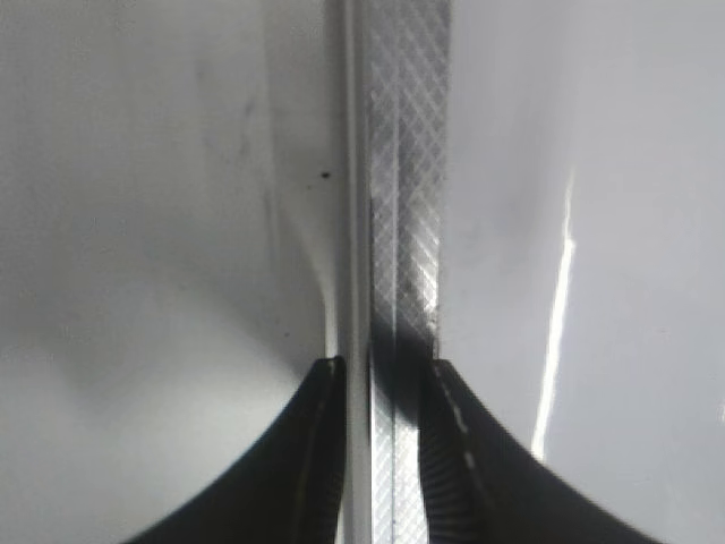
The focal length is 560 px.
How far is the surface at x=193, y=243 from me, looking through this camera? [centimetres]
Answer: 11.1 centimetres.
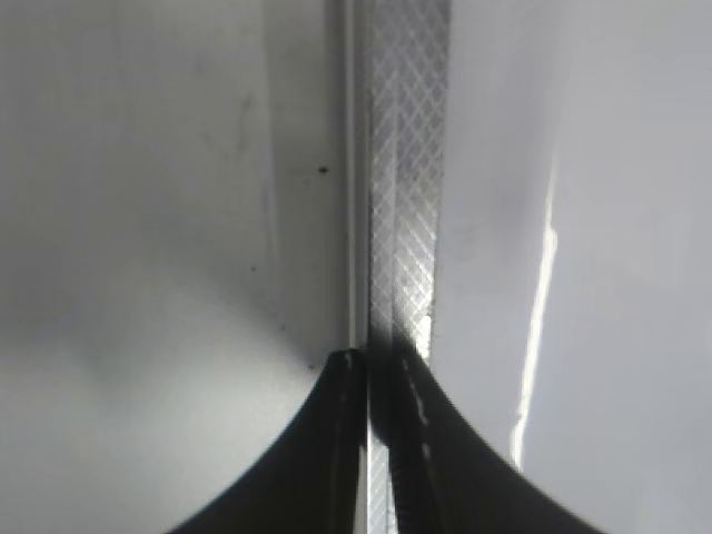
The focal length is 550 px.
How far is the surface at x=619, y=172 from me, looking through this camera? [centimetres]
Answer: 13.3 centimetres.
